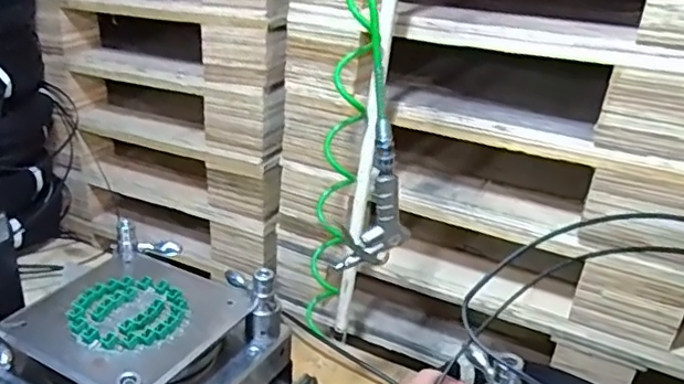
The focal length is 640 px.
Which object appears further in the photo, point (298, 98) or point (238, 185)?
point (238, 185)

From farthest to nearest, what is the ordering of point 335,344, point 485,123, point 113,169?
point 113,169 → point 335,344 → point 485,123

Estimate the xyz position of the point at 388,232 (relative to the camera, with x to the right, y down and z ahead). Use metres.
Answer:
(0.052, 0.048, 0.766)

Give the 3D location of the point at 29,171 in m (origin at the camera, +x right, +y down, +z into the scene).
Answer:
(-0.570, -0.039, 1.096)

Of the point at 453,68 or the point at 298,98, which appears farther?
the point at 453,68

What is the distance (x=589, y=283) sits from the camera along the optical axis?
0.88m

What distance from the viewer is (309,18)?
955 mm

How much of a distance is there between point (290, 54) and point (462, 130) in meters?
0.28

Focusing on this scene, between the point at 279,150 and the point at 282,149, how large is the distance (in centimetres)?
2.8

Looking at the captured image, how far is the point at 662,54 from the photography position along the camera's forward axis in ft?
2.50

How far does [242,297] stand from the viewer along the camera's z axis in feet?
1.95

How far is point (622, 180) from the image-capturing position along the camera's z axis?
0.82 metres

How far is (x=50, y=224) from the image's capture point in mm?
1199

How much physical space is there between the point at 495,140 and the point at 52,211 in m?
0.85

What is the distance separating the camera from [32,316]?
530 millimetres

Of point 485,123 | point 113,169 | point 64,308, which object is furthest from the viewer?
point 113,169

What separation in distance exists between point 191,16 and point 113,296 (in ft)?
2.03

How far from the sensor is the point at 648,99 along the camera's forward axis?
0.78 meters

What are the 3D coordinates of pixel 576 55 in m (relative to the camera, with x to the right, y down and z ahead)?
(0.263, -0.155, 0.783)

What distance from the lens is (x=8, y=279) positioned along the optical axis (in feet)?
2.87

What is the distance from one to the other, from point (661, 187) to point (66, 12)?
1.01 metres

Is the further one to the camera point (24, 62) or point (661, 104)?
point (24, 62)

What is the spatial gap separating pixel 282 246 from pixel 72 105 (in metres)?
0.54
